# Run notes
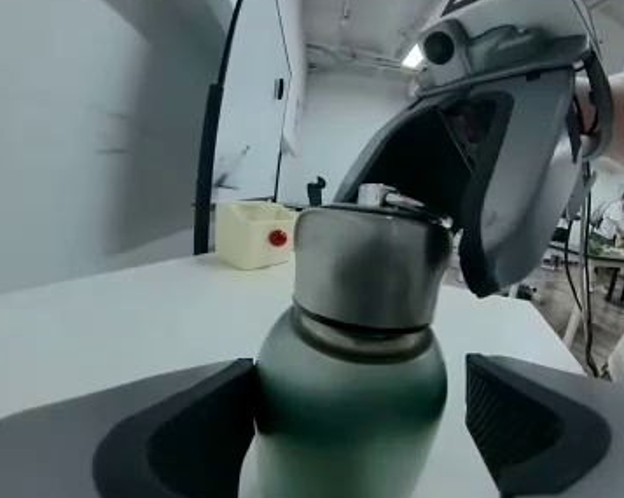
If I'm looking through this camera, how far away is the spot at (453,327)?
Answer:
30.4 cm
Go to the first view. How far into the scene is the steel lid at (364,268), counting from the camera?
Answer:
7.9 cm
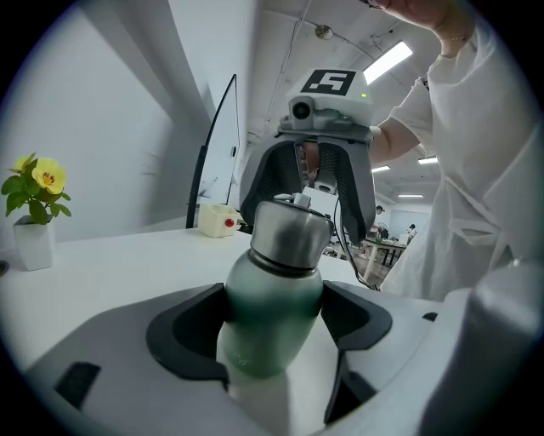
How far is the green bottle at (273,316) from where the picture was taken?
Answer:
7.1 cm
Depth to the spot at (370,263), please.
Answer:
168.0 cm
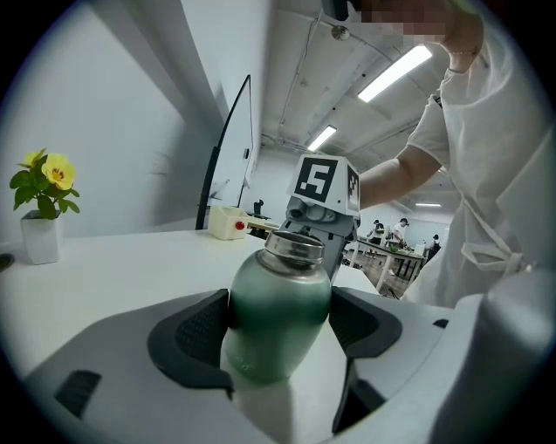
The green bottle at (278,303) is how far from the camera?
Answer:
7.6 cm
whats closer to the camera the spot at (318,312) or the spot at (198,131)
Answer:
the spot at (318,312)
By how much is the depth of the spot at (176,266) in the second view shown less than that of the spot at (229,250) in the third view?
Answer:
14.2 cm
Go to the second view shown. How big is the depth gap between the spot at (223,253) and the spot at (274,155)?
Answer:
18.1 cm
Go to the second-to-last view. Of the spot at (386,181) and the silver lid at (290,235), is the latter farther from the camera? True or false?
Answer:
false
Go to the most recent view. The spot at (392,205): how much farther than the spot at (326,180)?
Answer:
427.4 cm
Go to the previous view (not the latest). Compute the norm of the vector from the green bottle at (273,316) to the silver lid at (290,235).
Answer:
5.4 cm
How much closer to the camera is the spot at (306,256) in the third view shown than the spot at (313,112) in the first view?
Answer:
415.6 cm
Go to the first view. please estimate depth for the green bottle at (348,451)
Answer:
8.1 cm
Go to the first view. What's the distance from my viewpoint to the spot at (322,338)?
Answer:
8.7 cm
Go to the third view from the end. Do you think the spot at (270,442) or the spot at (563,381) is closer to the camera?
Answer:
the spot at (563,381)
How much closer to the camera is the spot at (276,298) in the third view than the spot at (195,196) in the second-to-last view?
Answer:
52.3 cm
